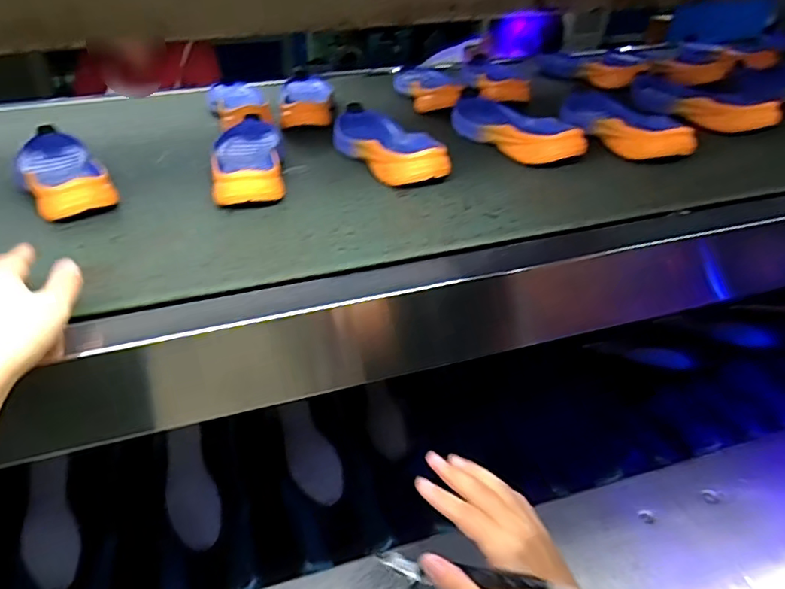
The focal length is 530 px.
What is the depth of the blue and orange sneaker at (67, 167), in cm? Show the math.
Edges: (39, 125), (85, 215)
True size across the line of sight ≈ 12.0 cm
Size in the image = sqrt((85 - 39)^2 + (215 - 125)^2) = 101 px
Distance = focal length * true size / size in the image = 530 * 12.0 / 101 = 63.0 cm
